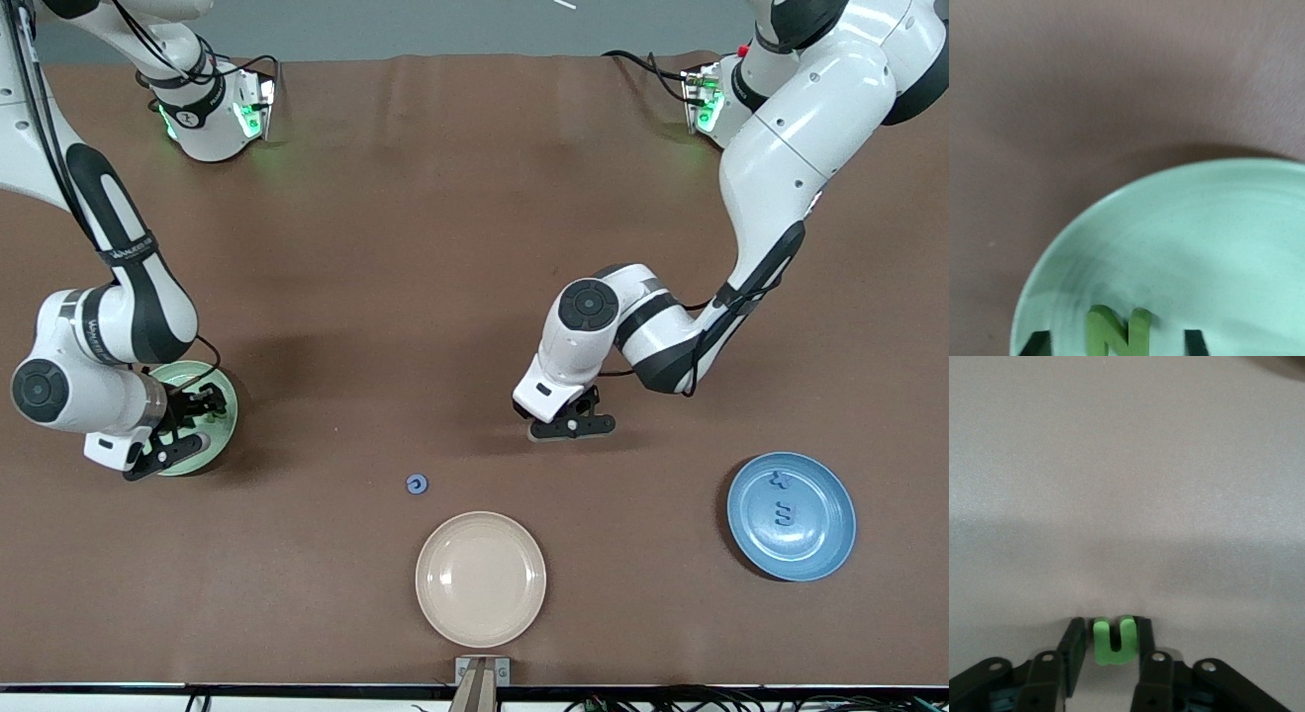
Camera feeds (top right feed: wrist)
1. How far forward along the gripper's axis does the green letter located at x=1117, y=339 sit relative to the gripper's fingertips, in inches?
Approx. 0.7 in.
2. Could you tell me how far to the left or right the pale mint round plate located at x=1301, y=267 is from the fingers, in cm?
Something like 7.8 cm to the right.
